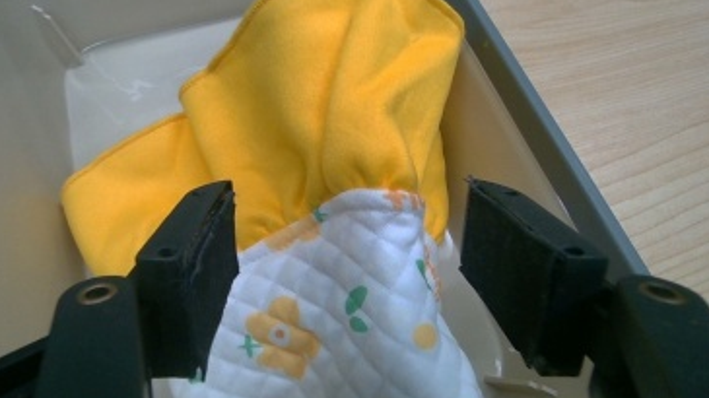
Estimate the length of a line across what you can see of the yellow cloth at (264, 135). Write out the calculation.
Actual size ~ 8.0 cm
Opposite edges: (250, 8), (275, 230)
Apparent size = sqrt((275 - 250)**2 + (230 - 8)**2) = 223 px
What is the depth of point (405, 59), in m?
0.137
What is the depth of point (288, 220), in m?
0.156
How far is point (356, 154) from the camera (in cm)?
12.3
